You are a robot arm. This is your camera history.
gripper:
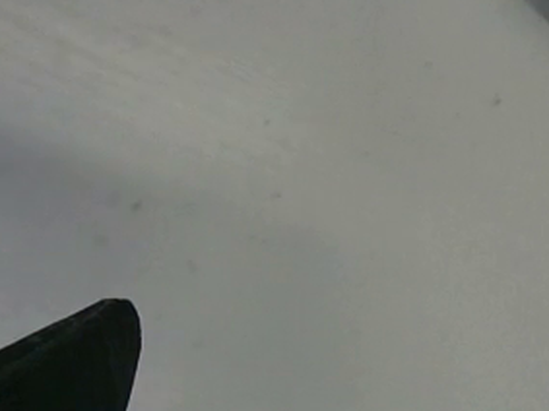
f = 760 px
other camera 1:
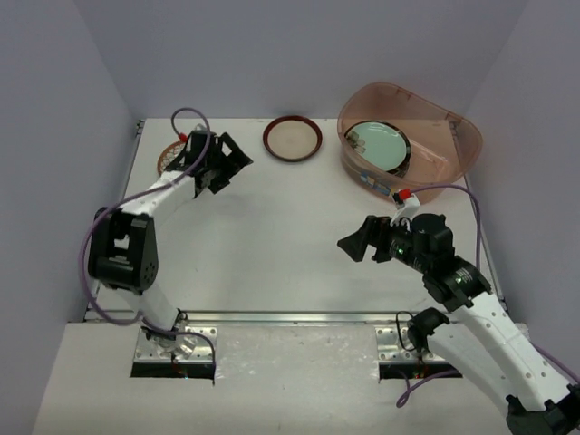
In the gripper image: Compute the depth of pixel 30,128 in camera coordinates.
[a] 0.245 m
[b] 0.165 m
[a] 0.245 m

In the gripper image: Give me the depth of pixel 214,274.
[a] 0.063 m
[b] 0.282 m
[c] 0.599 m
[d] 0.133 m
[b] 0.282 m

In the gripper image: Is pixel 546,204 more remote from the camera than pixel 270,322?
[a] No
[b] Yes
[b] Yes

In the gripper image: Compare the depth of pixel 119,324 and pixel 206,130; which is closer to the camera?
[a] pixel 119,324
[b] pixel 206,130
[a] pixel 119,324

